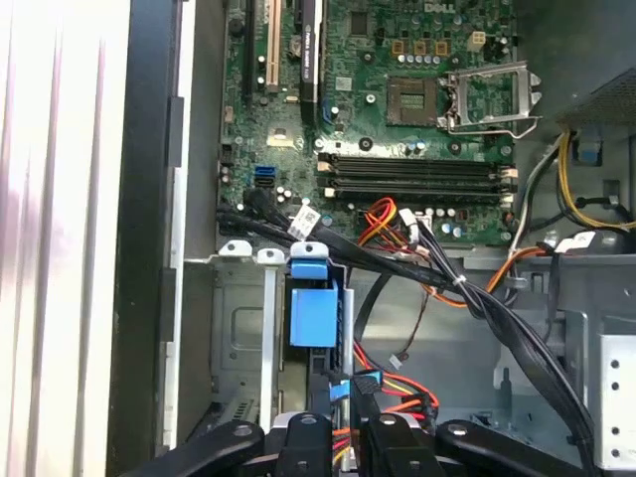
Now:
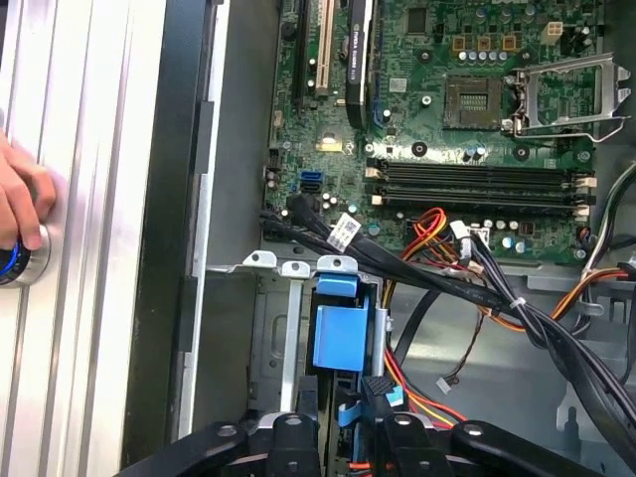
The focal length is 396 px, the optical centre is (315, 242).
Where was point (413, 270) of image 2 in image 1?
[369, 256]
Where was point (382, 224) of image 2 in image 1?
[333, 215]
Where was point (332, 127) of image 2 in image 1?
[282, 123]
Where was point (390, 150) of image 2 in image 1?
[338, 145]
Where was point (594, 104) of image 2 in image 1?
[513, 105]
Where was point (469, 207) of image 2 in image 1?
[413, 197]
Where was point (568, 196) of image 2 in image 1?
[495, 185]
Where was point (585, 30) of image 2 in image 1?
[503, 40]
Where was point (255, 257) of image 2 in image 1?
[231, 247]
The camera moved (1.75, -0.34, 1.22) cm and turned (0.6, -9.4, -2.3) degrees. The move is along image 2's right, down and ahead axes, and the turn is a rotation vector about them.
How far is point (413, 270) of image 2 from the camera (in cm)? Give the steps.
Match in image 1: (369, 256)
Lens distortion: small
With the camera's turn undone = (369, 256) rotated by (-0.6, 9.4, 2.3) degrees = (437, 264)
Parallax in x = 437 − 413 = 24 px
Pixels from centre = 437 − 315 = 122 px
Depth = (focal length × move right − pixels from centre × move ahead) ÷ parallax = (396 × 1.75 − 122 × 1.22) ÷ 24 = (693 − 148.84) ÷ 24 = 544.16 ÷ 24 = 22.7 cm
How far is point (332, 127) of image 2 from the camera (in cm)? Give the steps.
Match in image 1: (282, 123)
Lens distortion: small
With the camera's turn undone = (282, 123) rotated by (-0.6, 9.4, 2.3) degrees = (352, 128)
Parallax in x = 352 − 332 = 20 px
Pixels from centre = 352 − 315 = 37 px
Depth = (focal length × move right − pixels from centre × move ahead) ÷ parallax = (396 × 1.75 − 37 × 1.22) ÷ 20 = (693 − 45.14) ÷ 20 = 647.86 ÷ 20 = 32.4 cm
